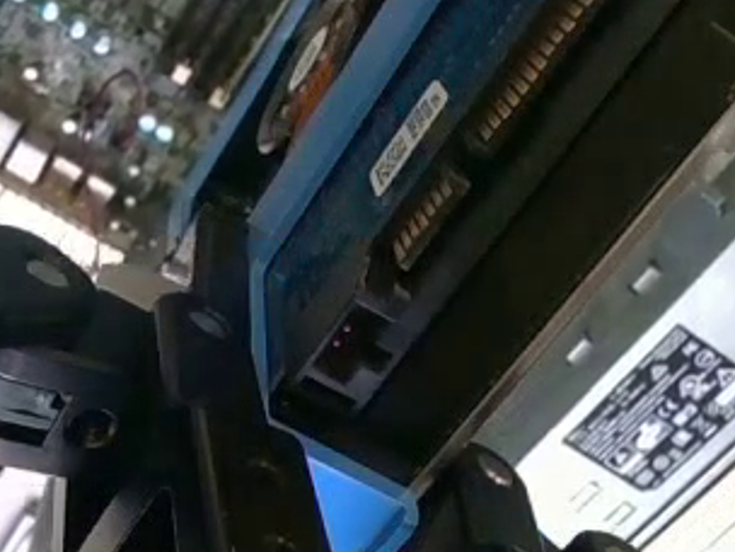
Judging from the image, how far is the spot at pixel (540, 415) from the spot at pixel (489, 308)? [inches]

11.3 in

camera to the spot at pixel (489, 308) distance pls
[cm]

11.9 cm

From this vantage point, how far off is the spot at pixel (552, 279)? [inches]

4.6 in

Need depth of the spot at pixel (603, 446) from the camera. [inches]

15.3 in

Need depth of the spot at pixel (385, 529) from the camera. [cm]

12.2 cm

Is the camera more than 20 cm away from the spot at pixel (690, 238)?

yes

